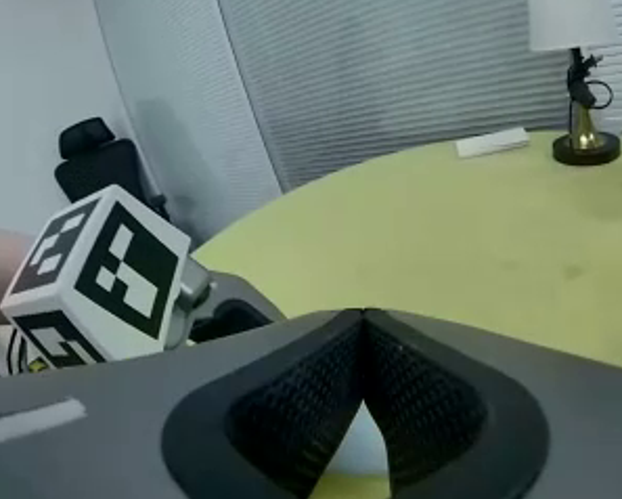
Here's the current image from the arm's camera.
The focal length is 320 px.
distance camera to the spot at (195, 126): 138 cm
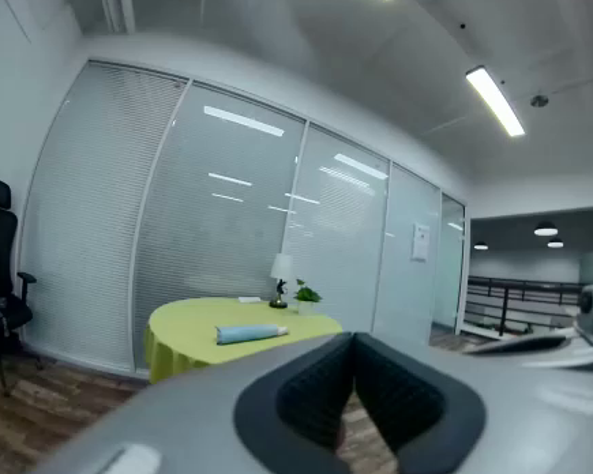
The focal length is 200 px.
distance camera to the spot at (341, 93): 194 cm
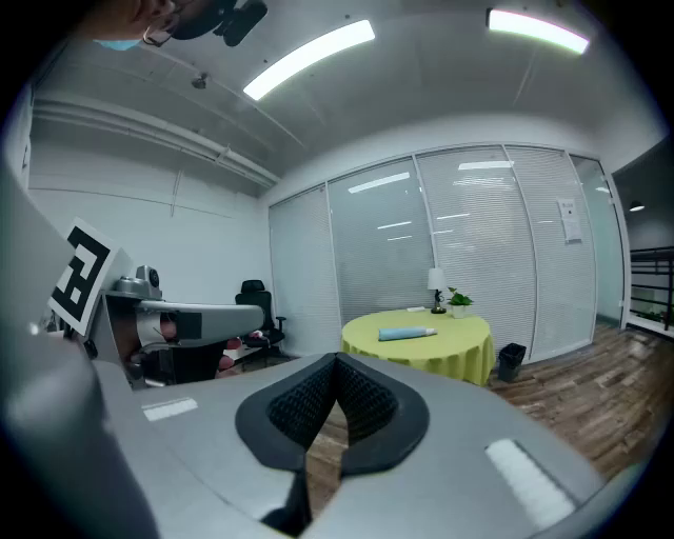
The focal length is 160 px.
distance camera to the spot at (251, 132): 165 cm
